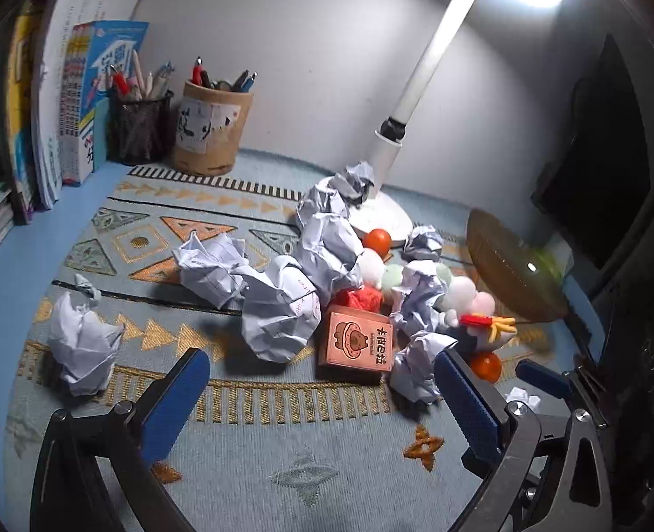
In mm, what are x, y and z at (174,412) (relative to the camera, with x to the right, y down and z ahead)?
(-53, 51, 73)

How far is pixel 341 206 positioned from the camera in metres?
0.296

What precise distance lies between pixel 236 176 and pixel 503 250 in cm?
55.0

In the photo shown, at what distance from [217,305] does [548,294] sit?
58.6 cm

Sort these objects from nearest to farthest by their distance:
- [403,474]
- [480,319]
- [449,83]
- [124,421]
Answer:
[124,421], [403,474], [480,319], [449,83]

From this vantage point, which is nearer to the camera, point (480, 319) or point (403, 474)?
point (403, 474)

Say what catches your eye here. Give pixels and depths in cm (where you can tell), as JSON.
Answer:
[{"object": "tipped woven basket", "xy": [515, 269]}, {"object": "patterned mat", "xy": [279, 440], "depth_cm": 14.6}, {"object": "white desk lamp", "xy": [380, 217], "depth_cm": 38.3}, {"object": "plush toy", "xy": [467, 300], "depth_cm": 28.1}, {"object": "pink box", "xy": [357, 342], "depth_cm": 19.8}]

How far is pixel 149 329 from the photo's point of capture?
0.533 feet

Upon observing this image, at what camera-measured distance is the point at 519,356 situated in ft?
1.004

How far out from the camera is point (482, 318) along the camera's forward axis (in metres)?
0.222

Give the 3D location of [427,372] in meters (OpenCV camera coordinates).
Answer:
(0.077, 0.081, 0.185)

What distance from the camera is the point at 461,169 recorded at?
49.4 centimetres

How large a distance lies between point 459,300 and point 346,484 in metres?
0.227

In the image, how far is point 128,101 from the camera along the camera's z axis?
0.229m

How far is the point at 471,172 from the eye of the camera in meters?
0.501

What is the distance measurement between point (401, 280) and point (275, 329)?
0.152m

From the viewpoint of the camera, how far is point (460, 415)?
8.0 centimetres
